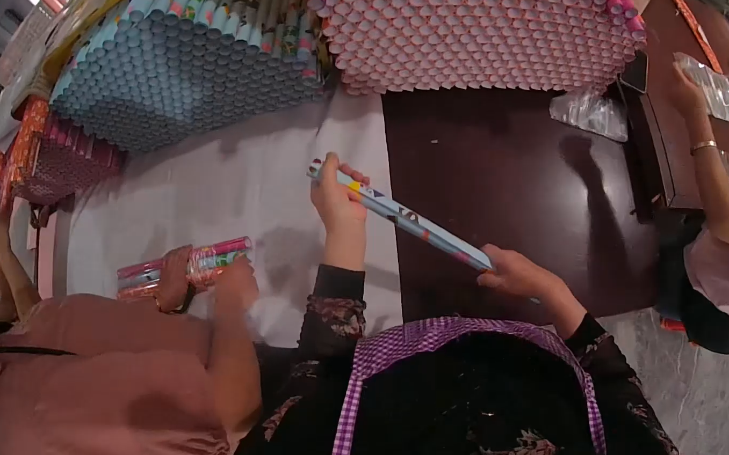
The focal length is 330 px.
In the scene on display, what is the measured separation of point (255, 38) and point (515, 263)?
60.2 centimetres

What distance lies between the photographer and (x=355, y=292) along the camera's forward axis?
0.46m

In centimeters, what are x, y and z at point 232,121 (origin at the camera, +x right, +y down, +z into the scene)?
(-34.0, -26.7, 75.9)

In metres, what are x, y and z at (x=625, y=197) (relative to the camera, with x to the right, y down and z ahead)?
(0.588, -0.080, 0.581)

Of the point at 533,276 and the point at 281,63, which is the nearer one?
the point at 533,276

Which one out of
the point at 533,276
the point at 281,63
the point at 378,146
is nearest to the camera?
the point at 533,276

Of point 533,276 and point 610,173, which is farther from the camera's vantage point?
point 610,173

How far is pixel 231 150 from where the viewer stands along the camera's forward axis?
75.2cm

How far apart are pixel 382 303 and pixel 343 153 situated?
321 mm

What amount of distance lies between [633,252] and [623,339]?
0.97 m

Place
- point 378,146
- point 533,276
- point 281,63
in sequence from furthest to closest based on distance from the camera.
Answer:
point 378,146, point 281,63, point 533,276

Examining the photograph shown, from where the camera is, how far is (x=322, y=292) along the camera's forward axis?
45.6cm

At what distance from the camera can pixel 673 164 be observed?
489 millimetres

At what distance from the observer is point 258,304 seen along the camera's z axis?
65.5 centimetres

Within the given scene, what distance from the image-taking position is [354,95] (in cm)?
71.2

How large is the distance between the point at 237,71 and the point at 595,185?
81.4cm

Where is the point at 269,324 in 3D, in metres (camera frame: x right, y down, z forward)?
(-0.198, 0.192, 0.633)

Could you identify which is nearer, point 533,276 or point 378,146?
point 533,276

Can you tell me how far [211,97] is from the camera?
0.65 metres

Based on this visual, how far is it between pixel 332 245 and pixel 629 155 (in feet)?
2.29

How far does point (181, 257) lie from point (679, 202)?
114.3cm

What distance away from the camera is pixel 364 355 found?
0.30m

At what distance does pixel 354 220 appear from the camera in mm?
463
